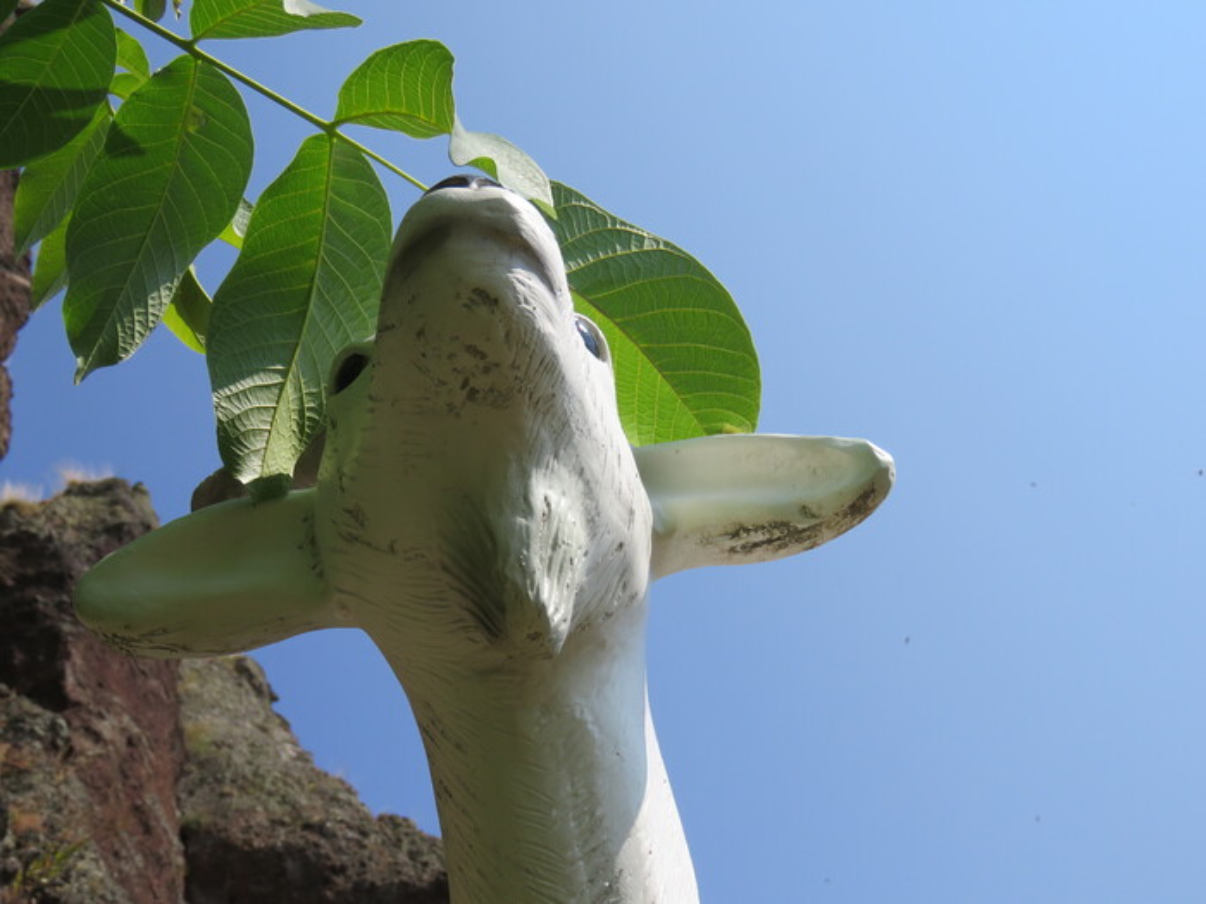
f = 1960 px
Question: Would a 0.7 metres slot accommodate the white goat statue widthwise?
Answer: yes

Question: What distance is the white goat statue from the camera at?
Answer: 0.831 metres

